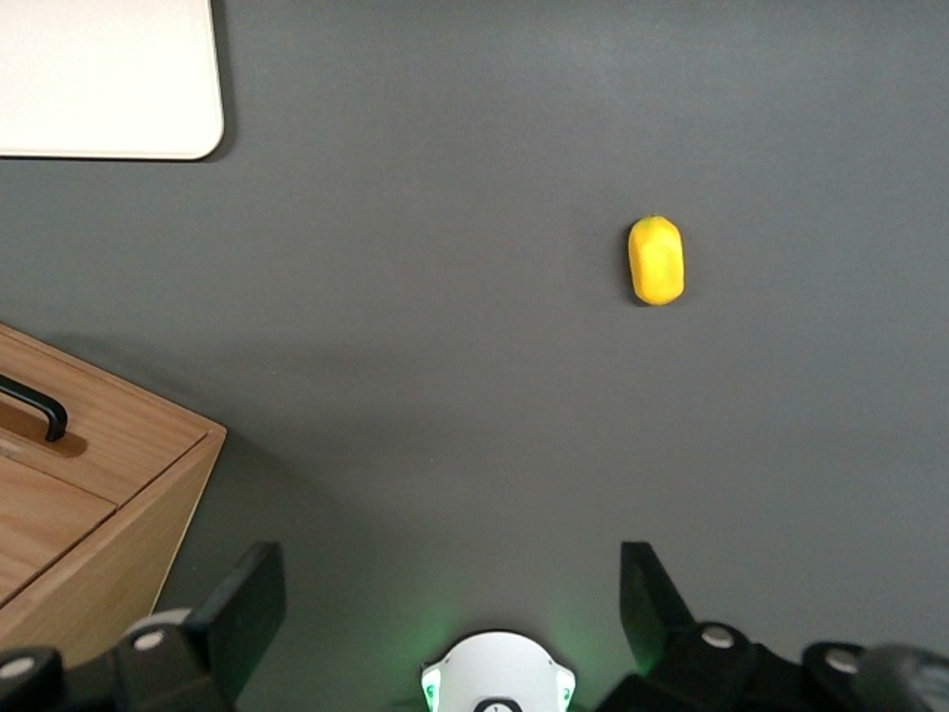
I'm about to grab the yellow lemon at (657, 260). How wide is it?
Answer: Close to 4.9 centimeters.
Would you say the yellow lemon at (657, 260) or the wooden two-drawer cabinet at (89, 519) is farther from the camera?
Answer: Probably the yellow lemon.
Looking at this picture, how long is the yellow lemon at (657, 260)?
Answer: close to 8.1 centimeters
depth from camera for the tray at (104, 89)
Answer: Around 50.6 centimeters.
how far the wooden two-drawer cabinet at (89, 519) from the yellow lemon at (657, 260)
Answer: Estimated: 49.8 centimeters.
